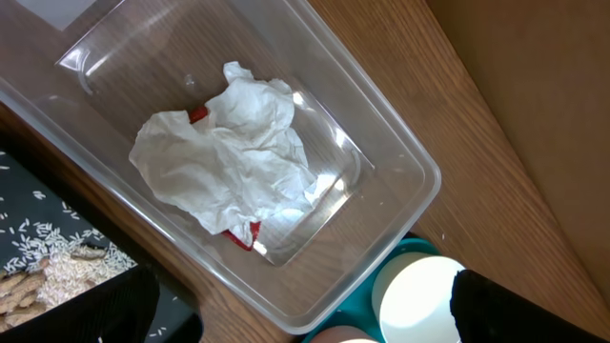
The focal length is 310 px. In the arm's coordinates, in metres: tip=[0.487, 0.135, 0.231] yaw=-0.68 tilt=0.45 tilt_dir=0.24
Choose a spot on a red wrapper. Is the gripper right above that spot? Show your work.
Red wrapper: pixel (198, 113)
Spot straight below the gripper: (246, 189)
Gap right in the picture ≈ -0.039 m
Gap up in the picture ≈ 0.066 m
Picture right, in the arm's axes = (cos(yaw), sin(yaw)) = (cos(-0.68), sin(-0.68)) = (0.778, -0.629)
Picture up, in the arm's axes = (-sin(yaw), cos(yaw)) = (0.629, 0.778)
Move = gap right × picture right + gap up × picture up = -0.039 × (0.778, -0.629) + 0.066 × (0.629, 0.778) = (0.011, 0.076) m
Goal = tip + move = (0.487, 0.135) + (0.011, 0.076) = (0.498, 0.211) m
Distance to move = √(0.011² + 0.076²) = 0.077 m
Lined up (within 0.02 m)? 0.077 ≥ 0.02, so no
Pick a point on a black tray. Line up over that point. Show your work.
Black tray: pixel (39, 219)
Spot straight below the gripper: (246, 189)
Gap right in the picture ≈ -0.181 m
Gap up in the picture ≈ -0.029 m
Picture right, in the arm's axes = (cos(yaw), sin(yaw)) = (cos(-0.68), sin(-0.68)) = (0.778, -0.629)
Picture up, in the arm's axes = (-sin(yaw), cos(yaw)) = (0.629, 0.778)
Move = gap right × picture right + gap up × picture up = -0.181 × (0.778, -0.629) + (-0.029) × (0.629, 0.778) = (-0.159, 0.091) m
Goal = tip + move = (0.487, 0.135) + (-0.159, 0.091) = (0.328, 0.226) m
Distance to move = √((-0.159)² + 0.091²) = 0.183 m
Lined up to begin with (within 0.02 m)? 0.183 ≥ 0.02, so no
